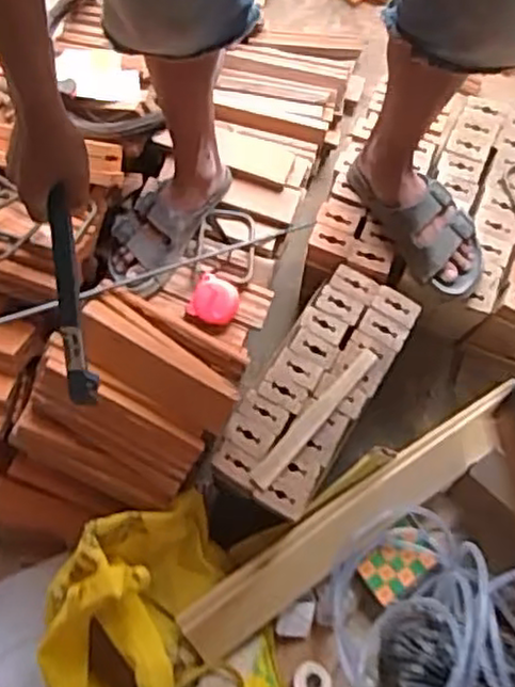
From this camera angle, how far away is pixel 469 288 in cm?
105.2

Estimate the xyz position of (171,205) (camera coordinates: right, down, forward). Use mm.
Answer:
(-128, -208, 1044)

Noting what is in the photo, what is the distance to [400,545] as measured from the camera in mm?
1157

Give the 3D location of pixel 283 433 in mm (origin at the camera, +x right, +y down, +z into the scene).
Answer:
(32, 112, 1019)

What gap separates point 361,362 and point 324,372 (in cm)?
5.5

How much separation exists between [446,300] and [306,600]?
0.484m

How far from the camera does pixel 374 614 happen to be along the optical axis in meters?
1.170

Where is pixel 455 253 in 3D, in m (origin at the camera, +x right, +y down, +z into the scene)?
(0.282, -0.136, 1.047)

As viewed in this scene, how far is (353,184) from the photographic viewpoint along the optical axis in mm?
1110

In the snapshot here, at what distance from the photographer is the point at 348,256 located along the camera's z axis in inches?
43.15

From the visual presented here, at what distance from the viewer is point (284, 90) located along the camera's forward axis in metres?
1.220

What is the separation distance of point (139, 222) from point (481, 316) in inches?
20.61

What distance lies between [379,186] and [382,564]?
0.551 meters

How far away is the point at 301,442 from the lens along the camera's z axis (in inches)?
40.11

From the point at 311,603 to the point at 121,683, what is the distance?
29.1 centimetres

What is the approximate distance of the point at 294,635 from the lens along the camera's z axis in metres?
1.176

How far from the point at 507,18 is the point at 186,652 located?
888 millimetres

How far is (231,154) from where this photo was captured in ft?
3.820
